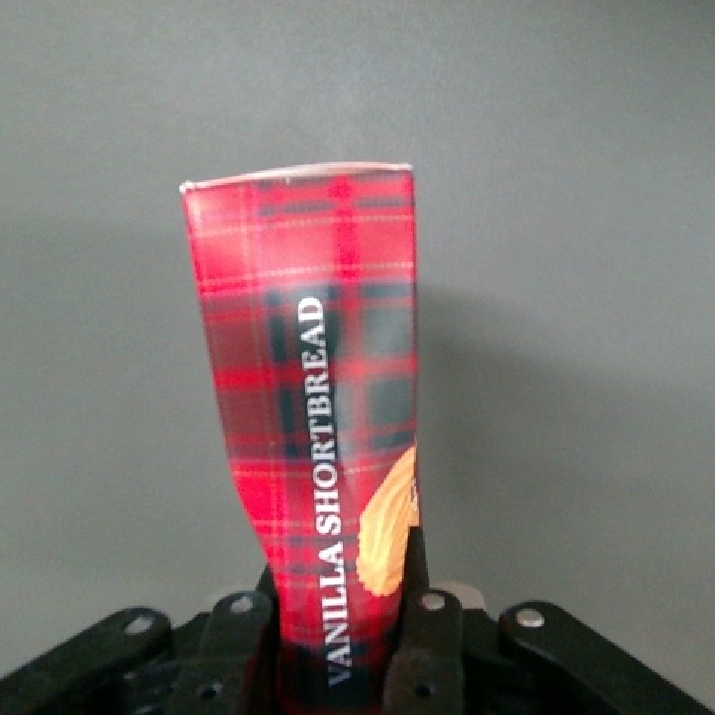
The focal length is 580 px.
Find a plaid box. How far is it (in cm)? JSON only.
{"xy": [280, 239], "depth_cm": 8.7}
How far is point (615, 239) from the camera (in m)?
0.345
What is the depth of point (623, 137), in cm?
33.2
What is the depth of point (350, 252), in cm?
8.8
